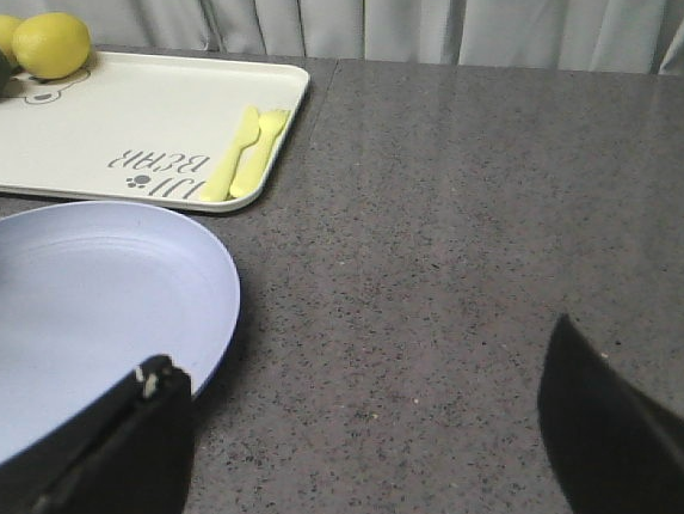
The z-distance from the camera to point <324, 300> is 39.7 cm.
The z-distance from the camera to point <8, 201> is 48.2 cm.
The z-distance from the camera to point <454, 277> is 41.1 cm.
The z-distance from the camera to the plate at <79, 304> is 39.3 cm.
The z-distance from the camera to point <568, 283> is 40.6 cm.
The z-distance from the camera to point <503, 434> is 32.1 cm.
